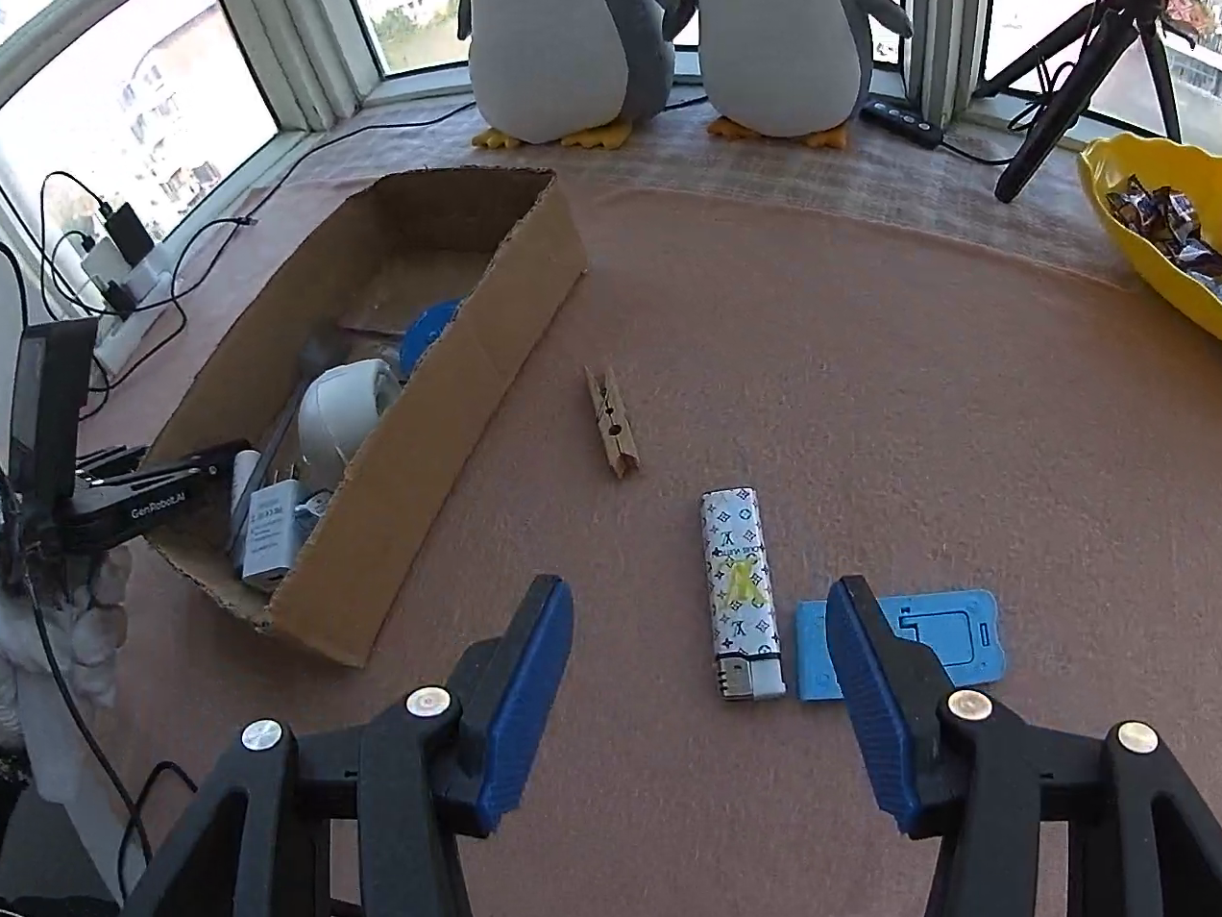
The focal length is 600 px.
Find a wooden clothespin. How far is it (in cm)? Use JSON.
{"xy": [606, 398], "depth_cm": 26.2}
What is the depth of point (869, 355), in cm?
27.4
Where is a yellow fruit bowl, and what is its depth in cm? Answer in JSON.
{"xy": [1166, 277], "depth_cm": 23.2}
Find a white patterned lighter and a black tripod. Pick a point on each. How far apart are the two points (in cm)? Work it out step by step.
White patterned lighter: pixel (745, 632), depth ≈ 19.9 cm
Black tripod: pixel (1124, 12), depth ≈ 22.1 cm
Gap in the image plane ≈ 41.0 cm
Depth gap = 22.1 - 19.9 = 2.2 cm
Distance = √(gap in the image plane² + depth gap²) = √(41.0² + 2.2²) = 41.1 cm
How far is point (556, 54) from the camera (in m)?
0.37
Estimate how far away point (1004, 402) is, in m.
0.25
